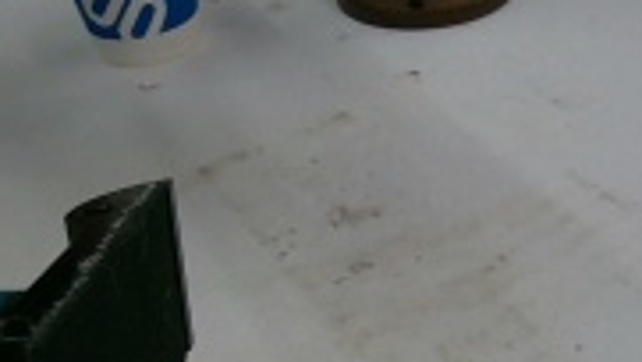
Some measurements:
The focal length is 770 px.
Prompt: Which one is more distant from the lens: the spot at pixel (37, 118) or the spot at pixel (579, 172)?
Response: I think the spot at pixel (37, 118).

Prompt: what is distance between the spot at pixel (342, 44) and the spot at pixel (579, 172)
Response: Approximately 7 inches.

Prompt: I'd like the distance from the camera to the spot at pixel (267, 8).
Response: Estimated at 19 inches.

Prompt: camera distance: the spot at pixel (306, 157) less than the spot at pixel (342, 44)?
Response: yes

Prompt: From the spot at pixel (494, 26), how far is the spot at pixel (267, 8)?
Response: Estimated: 5 inches.

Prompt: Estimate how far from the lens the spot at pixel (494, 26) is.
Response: Close to 17 inches.

